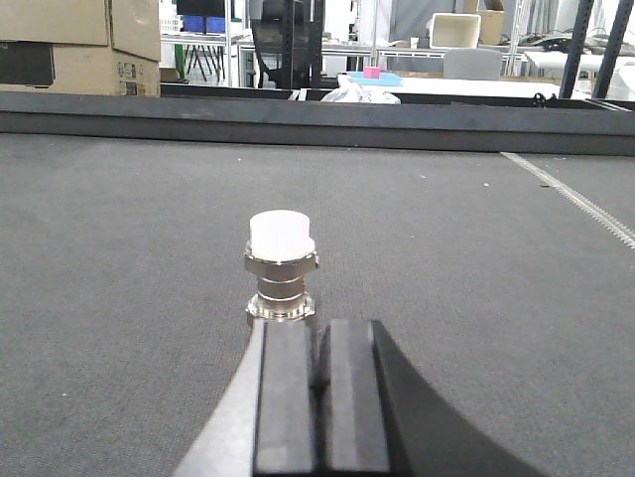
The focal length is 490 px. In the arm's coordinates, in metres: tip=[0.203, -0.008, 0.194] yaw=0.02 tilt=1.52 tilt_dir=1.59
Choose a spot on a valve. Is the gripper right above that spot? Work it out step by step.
Valve: at (283, 266)
Spot straight below the gripper: (316, 347)
Offset right in the picture ≈ -0.020 m
Offset up in the picture ≈ 0.192 m
Picture right, in the arm's axes = (cos(yaw), sin(yaw)) = (cos(0.02), sin(0.02)) = (1.000, 0.020)
Picture up, in the arm's axes = (-sin(yaw), cos(yaw)) = (-0.020, 1.000)
Move = offset right × picture right + offset up × picture up = -0.020 × (1.000, 0.020) + 0.192 × (-0.020, 1.000) = (-0.024, 0.192) m
New position = tip + move = (0.203, -0.008) + (-0.024, 0.192) = (0.179, 0.184) m
Length of the move = √((-0.024)² + 0.192²) = 0.193 m
Lined up (within 0.02 m)? 0.193 ≥ 0.02, so no
